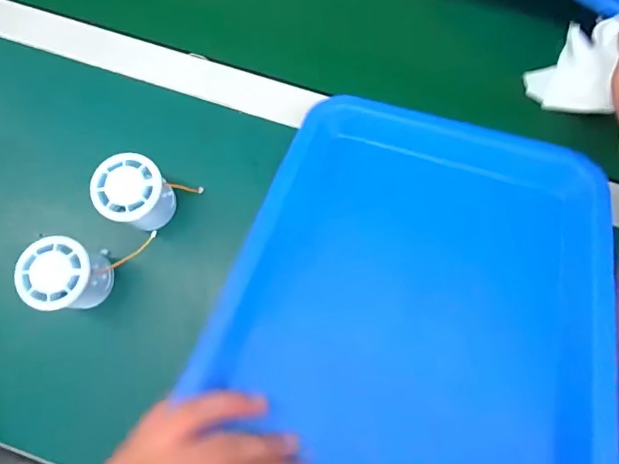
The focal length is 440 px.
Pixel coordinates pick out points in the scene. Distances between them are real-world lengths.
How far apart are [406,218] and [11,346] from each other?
385 mm

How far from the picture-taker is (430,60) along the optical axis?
53.8 centimetres

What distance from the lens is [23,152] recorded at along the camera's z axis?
459mm

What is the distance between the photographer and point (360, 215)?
39.6 centimetres

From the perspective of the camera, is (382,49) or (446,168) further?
(382,49)

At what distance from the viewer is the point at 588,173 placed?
1.184 feet

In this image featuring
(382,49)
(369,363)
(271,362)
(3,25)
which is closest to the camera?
(271,362)

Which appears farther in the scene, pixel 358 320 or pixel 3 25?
pixel 3 25

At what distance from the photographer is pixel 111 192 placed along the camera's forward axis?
36.4 centimetres

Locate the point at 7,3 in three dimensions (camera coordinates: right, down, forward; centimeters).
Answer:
(-31.9, -24.2, 46.8)

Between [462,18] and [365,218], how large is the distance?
28.5 centimetres

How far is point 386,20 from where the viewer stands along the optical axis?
0.554 m

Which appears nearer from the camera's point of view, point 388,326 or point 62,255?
point 62,255

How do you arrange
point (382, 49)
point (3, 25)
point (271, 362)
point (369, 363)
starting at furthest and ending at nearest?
1. point (382, 49)
2. point (3, 25)
3. point (369, 363)
4. point (271, 362)

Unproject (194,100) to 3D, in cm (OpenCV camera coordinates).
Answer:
(-11.5, -13.2, 44.4)

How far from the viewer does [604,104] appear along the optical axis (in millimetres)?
387

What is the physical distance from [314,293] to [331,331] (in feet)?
0.116

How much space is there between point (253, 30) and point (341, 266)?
37.7 centimetres

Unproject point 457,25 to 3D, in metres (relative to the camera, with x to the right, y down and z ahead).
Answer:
(0.173, -0.239, 0.509)

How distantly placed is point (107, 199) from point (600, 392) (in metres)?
0.382

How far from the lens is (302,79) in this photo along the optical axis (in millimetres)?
605

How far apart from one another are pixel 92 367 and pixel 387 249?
304 mm

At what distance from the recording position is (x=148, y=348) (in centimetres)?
44.3
